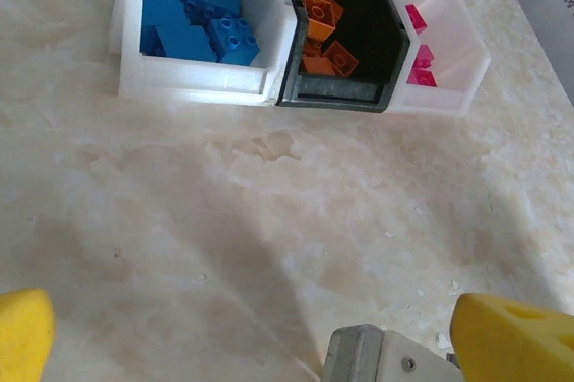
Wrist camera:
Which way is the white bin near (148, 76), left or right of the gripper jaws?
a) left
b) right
a) left
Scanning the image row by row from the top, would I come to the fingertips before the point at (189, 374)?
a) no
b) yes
b) yes
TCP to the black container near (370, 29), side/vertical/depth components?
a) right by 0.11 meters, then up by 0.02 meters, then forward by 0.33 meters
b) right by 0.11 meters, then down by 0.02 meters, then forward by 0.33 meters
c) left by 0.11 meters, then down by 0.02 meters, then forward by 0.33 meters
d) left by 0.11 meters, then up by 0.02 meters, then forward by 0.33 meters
a) right by 0.11 meters, then up by 0.02 meters, then forward by 0.33 meters
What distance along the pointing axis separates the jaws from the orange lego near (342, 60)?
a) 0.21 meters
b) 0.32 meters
b) 0.32 meters
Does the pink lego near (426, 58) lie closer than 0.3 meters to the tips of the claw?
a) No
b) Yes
a) No
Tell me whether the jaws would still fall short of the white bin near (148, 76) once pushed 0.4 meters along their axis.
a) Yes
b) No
b) No
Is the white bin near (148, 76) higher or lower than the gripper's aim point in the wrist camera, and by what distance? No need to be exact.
up by 0.01 meters
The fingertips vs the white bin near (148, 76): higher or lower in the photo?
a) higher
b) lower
b) lower
